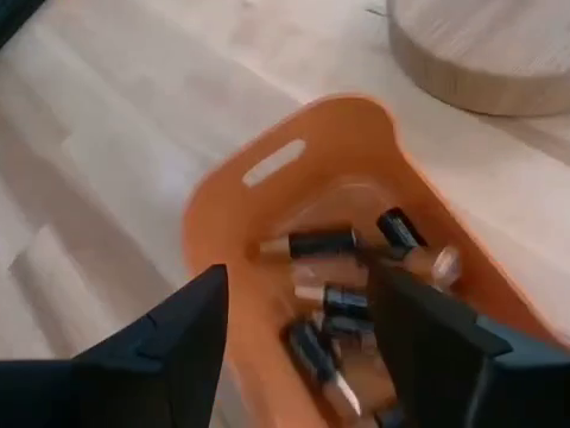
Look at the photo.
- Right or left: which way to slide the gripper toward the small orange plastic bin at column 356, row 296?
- For the small orange plastic bin at column 356, row 296, it's right.
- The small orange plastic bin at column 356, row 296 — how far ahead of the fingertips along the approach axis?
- 2.2 inches.
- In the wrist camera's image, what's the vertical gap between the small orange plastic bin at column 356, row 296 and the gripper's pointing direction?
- 1.6 inches down in the tool frame.
